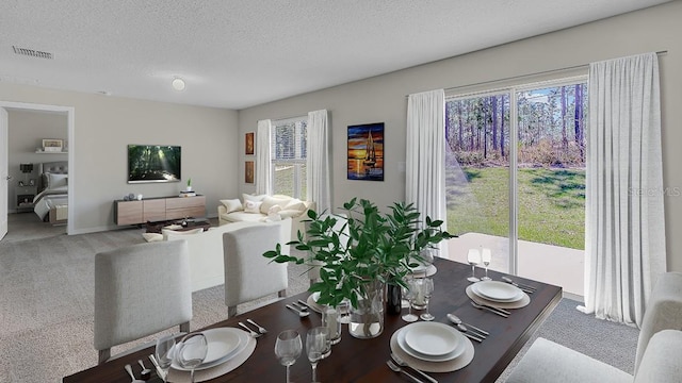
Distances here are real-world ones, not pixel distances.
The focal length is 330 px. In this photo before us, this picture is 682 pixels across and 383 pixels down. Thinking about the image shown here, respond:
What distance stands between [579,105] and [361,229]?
3118 millimetres

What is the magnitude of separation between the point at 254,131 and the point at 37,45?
415 cm

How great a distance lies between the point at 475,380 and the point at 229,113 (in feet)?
26.3

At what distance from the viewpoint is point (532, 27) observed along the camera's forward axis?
3.15 metres

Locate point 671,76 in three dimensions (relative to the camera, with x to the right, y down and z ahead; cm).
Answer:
(267, -93, 268)

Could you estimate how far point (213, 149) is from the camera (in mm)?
7840

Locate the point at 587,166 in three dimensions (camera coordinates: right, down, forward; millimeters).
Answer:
(2292, -233, 3076)

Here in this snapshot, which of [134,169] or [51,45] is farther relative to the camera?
[134,169]

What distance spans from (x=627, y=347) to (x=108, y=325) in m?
3.40

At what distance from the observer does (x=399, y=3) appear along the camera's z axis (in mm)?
2746

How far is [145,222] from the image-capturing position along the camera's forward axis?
6660mm

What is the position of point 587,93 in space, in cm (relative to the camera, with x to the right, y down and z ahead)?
(237, -95, 319)

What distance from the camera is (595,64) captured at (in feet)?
9.82

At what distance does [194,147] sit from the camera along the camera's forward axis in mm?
7535

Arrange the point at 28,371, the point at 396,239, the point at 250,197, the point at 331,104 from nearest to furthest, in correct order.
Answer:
the point at 396,239
the point at 28,371
the point at 331,104
the point at 250,197

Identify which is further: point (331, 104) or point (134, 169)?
point (134, 169)

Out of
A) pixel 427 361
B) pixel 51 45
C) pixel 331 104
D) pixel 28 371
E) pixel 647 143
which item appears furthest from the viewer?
pixel 331 104

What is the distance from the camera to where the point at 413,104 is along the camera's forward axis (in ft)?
14.3

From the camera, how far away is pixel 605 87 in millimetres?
2926

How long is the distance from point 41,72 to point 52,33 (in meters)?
2.03

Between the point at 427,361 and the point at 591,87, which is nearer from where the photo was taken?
the point at 427,361

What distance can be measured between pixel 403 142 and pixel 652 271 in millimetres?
2865

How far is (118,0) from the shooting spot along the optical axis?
270cm
